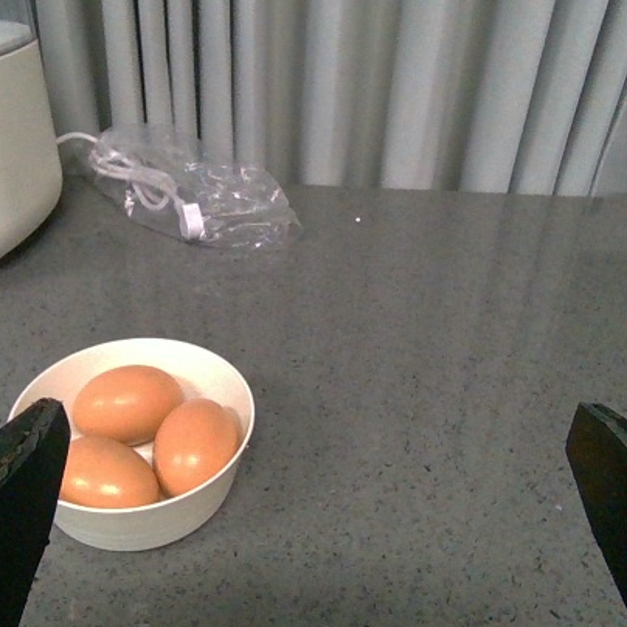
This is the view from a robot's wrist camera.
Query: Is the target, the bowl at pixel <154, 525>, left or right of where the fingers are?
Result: Left, that's it.
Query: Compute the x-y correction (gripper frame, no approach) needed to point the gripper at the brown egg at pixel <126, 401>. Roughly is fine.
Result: Go 8 centimeters to the left and 14 centimeters down.
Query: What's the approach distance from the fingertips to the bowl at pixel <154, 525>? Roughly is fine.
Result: About 10 centimeters, forward only.
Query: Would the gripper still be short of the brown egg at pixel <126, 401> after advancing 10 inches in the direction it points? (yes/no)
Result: no
